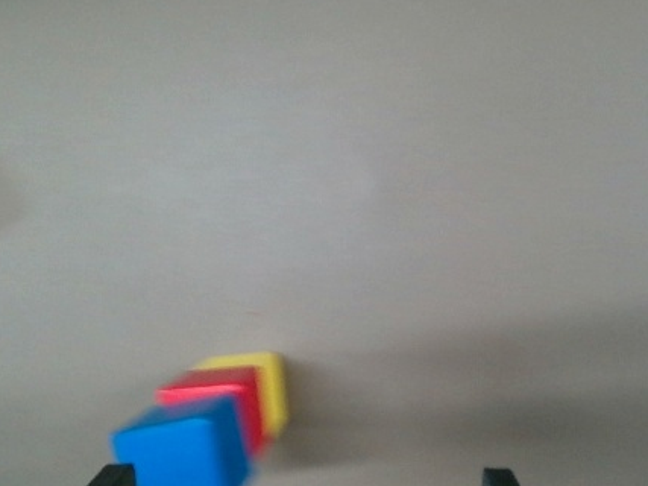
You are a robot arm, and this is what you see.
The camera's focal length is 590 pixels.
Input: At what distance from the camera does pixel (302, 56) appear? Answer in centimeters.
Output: 42.2 centimeters
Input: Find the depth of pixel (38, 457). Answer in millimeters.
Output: 449 millimeters
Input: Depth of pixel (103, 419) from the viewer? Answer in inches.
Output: 17.4 inches
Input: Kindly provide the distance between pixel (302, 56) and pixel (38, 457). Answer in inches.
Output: 14.1 inches
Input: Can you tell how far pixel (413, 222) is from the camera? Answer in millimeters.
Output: 411 millimeters
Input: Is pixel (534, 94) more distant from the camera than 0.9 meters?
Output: no
